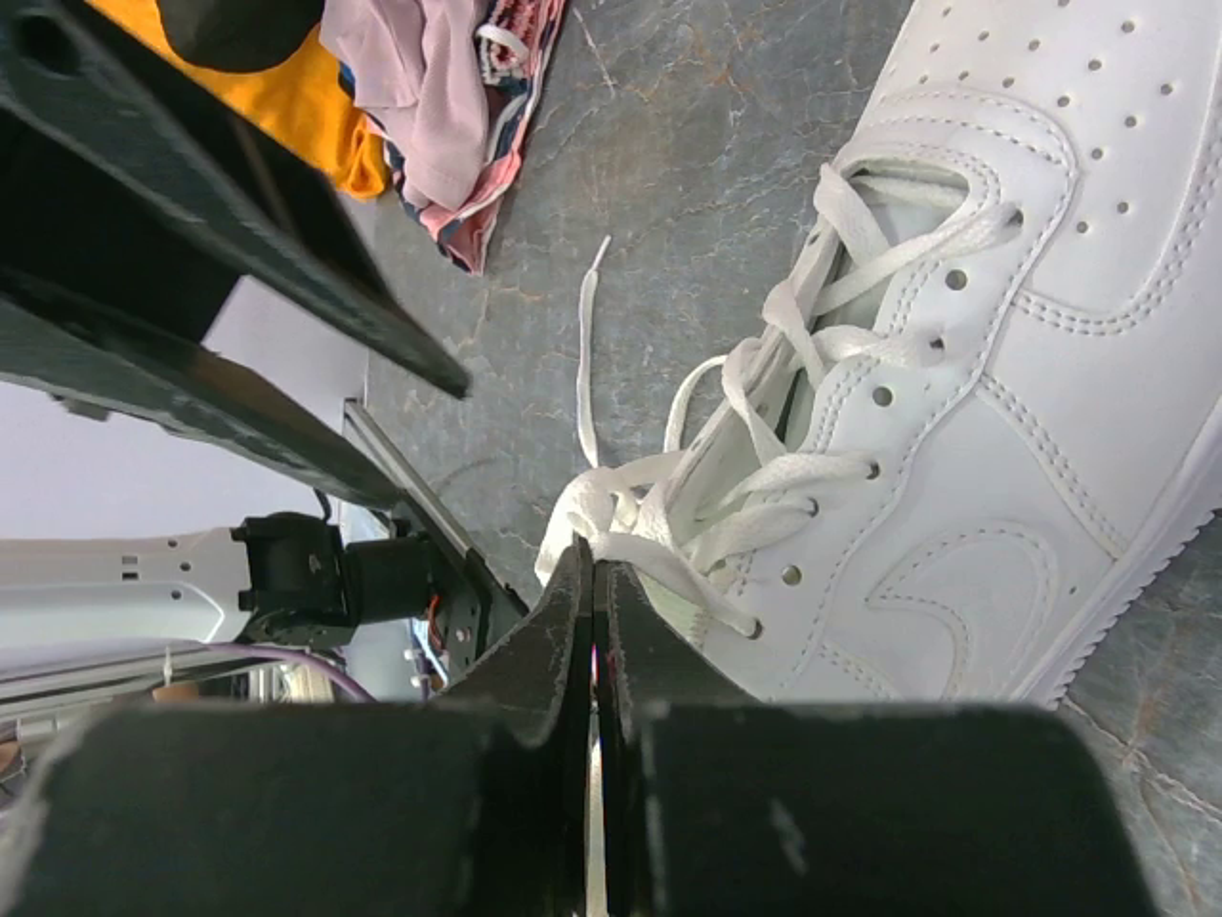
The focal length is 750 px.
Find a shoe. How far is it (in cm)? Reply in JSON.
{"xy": [961, 447], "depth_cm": 14.4}
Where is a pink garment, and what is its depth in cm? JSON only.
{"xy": [409, 56], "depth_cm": 45.7}
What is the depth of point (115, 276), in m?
0.157
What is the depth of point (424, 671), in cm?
61.9
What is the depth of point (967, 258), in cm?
14.0
